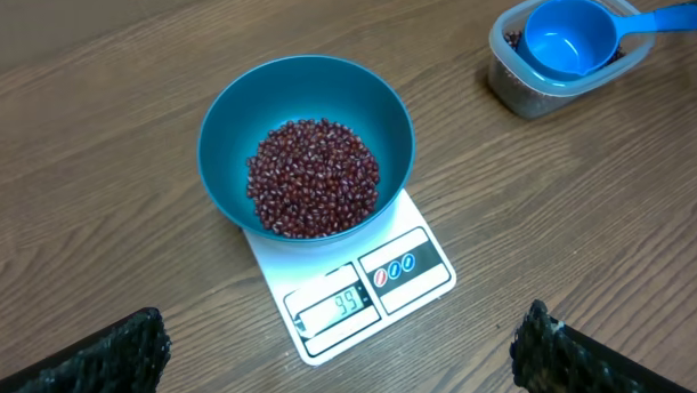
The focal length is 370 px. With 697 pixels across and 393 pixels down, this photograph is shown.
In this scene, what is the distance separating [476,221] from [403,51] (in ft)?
0.767

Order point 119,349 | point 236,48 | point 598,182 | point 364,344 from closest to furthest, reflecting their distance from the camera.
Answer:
point 119,349, point 364,344, point 598,182, point 236,48

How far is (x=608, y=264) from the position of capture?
1.164 feet

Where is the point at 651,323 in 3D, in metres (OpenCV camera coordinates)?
(0.276, 0.116, 0.333)

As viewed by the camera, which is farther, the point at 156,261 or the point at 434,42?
the point at 434,42

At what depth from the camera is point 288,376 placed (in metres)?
0.312

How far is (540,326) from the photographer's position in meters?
0.089

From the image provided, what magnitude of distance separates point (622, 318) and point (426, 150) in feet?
0.794

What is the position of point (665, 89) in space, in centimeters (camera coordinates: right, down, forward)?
(38.3, -12.9, 44.4)

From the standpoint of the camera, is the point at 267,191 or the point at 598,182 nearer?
the point at 267,191

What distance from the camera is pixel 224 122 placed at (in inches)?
12.38

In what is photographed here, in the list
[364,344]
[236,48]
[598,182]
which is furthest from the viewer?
[236,48]

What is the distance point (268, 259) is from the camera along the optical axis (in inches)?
13.09

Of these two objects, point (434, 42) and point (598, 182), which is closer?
point (598, 182)

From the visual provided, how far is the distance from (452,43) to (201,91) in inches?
12.48

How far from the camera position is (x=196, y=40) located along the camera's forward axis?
473 mm

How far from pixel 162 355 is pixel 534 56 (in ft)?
1.298

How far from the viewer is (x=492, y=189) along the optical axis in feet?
1.272

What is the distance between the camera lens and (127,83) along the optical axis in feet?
1.454

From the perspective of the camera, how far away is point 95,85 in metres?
0.442

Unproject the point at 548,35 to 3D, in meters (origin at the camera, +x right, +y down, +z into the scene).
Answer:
(0.215, -0.172, 0.396)

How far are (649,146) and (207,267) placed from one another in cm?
49.1

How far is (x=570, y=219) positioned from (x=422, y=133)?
6.94 inches
